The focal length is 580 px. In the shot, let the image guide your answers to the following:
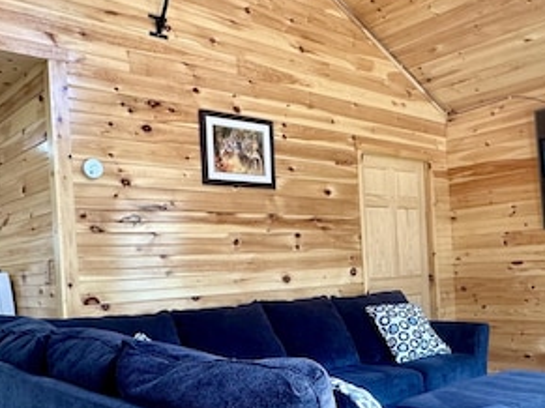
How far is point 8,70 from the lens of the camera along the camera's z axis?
3.48 m

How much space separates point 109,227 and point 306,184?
1453 mm

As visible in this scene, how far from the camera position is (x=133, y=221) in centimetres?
332

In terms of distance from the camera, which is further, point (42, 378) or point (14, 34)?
point (14, 34)

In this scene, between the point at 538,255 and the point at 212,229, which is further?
the point at 538,255

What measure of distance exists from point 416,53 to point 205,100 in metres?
1.91

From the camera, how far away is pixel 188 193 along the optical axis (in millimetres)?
3545

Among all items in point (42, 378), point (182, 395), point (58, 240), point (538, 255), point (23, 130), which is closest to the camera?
point (182, 395)

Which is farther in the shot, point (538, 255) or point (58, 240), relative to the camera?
point (538, 255)

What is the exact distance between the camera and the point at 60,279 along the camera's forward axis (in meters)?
3.07

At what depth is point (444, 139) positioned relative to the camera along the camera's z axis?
5.10m

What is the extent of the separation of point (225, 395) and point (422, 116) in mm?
4165

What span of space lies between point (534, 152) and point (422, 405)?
2.87 metres

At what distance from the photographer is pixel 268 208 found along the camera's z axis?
12.8ft

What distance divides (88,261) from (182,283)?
558 millimetres

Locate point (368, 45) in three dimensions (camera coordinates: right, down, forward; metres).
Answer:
(0.78, -1.24, 4.70)

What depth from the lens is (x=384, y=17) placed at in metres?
4.51

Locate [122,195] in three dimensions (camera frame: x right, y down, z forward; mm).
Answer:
(-793, -28, 3299)

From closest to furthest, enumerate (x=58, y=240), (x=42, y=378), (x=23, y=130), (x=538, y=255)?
(x=42, y=378) < (x=58, y=240) < (x=23, y=130) < (x=538, y=255)

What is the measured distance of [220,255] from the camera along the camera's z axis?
11.9ft

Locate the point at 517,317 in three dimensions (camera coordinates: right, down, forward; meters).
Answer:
(2.01, 0.92, 4.43)

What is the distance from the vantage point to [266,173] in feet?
12.8

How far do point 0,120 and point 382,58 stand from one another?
9.19 feet
